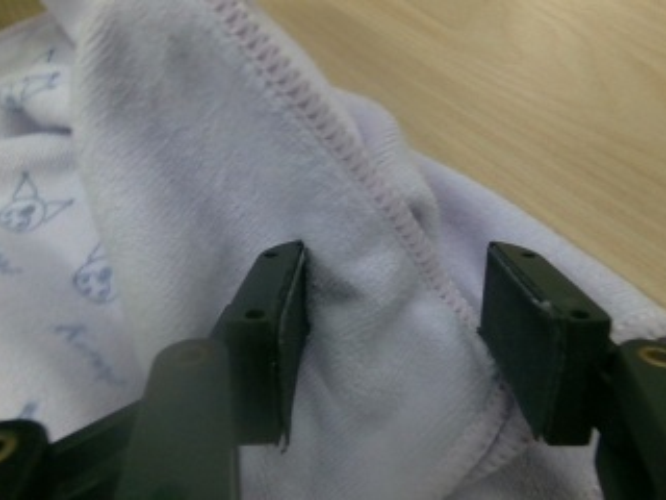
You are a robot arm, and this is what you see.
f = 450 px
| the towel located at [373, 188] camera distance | 9.7 cm |
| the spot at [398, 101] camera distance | 16.8 cm |
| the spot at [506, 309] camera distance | 8.5 cm |
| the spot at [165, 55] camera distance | 10.3 cm |
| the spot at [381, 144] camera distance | 13.3 cm |
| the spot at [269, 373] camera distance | 7.2 cm |
